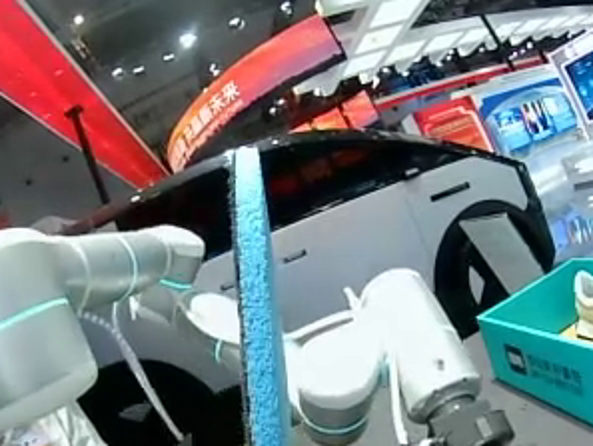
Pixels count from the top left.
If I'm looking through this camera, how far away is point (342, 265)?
268 centimeters

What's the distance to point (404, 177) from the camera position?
282 centimeters

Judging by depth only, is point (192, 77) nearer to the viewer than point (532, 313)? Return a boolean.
False

